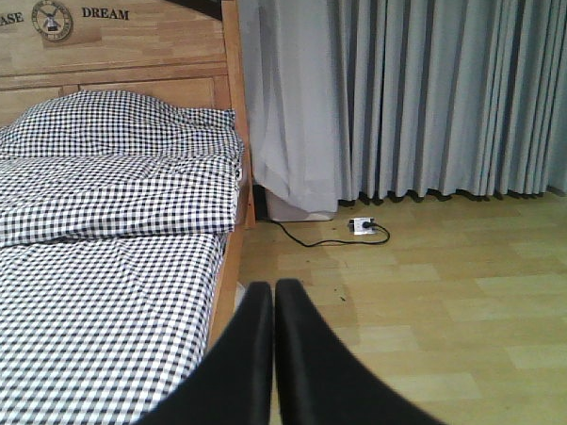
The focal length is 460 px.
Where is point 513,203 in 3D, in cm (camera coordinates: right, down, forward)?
(113.4, -4.8, 235.8)

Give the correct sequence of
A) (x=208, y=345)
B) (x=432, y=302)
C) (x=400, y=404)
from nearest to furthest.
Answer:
(x=400, y=404)
(x=208, y=345)
(x=432, y=302)

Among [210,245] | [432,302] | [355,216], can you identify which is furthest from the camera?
[355,216]

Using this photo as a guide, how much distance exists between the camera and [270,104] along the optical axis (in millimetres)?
2079

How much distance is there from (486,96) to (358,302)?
1.196 metres

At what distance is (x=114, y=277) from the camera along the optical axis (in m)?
0.987

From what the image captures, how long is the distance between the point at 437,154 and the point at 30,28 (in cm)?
189.7

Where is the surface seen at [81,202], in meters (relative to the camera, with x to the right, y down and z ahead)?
(-0.510, -0.026, 1.175)

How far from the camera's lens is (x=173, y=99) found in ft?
6.435

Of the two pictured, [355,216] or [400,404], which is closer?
[400,404]

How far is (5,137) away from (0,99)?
310mm

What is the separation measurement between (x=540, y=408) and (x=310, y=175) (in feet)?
4.143

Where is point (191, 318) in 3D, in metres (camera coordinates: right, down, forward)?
(-0.169, 0.196, 0.867)

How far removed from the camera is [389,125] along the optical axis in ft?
7.329

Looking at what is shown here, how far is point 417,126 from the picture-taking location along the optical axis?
228.5 centimetres

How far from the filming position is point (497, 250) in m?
1.960

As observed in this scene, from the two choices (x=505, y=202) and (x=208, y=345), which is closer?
(x=208, y=345)

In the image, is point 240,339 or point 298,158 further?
point 298,158

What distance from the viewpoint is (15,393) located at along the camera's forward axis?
2.310ft

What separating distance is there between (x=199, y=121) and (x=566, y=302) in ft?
4.916

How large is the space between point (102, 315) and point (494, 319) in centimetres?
124.1

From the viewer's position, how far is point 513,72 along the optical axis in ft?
7.093

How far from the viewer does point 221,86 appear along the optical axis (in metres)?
1.949
